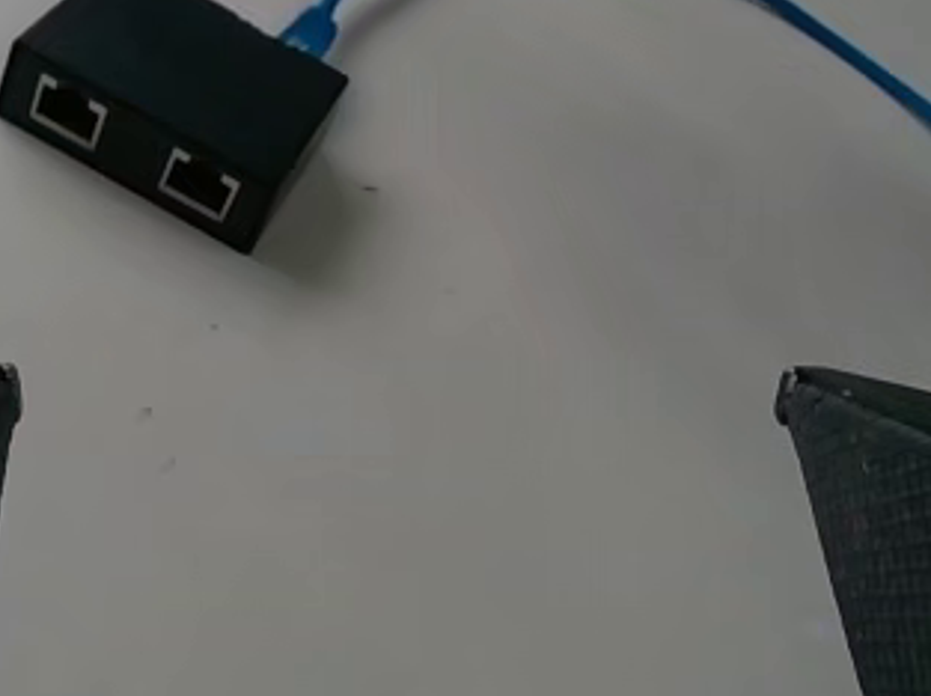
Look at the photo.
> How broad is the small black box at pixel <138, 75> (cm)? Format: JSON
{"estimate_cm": 5.6}
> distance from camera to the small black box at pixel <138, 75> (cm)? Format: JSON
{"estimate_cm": 22.3}
